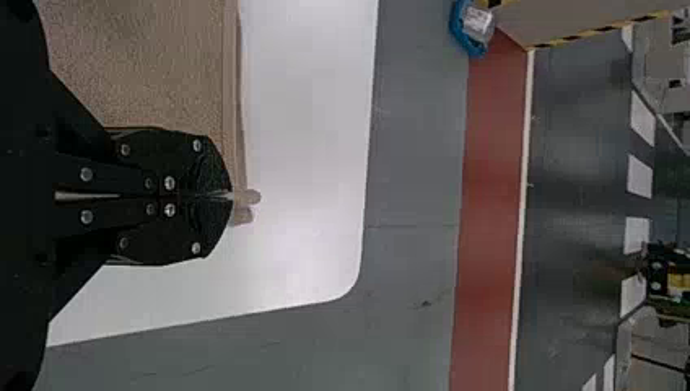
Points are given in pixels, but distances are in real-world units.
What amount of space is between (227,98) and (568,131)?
12.473 ft

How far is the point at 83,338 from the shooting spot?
249mm

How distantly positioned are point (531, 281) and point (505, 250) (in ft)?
1.904

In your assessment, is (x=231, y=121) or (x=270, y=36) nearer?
(x=231, y=121)

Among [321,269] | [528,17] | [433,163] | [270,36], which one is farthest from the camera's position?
[528,17]

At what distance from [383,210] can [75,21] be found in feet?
4.791

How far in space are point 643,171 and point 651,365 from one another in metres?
3.257

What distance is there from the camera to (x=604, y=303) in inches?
175.98

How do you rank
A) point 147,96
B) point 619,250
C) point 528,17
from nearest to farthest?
point 147,96 < point 528,17 < point 619,250

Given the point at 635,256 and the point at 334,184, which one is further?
the point at 635,256

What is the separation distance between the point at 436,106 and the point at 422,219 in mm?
609

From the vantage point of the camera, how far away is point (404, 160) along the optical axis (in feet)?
5.642

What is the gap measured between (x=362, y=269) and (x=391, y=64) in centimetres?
95.0

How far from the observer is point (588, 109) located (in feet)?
12.362

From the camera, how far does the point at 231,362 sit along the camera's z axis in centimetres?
117.4

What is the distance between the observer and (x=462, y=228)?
210.0cm

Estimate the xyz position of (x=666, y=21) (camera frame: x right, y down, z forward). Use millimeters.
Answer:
(4884, -2657, 5438)

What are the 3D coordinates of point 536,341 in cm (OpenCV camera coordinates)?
(157.1, 124.4, 296.2)

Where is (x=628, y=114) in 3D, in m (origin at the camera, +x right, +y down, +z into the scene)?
(4.066, -1.154, 5.106)

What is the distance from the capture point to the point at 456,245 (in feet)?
6.757

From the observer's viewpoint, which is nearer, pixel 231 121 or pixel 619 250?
pixel 231 121

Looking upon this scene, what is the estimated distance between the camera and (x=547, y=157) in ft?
9.861

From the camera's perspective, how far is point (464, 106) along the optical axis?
2.081 metres
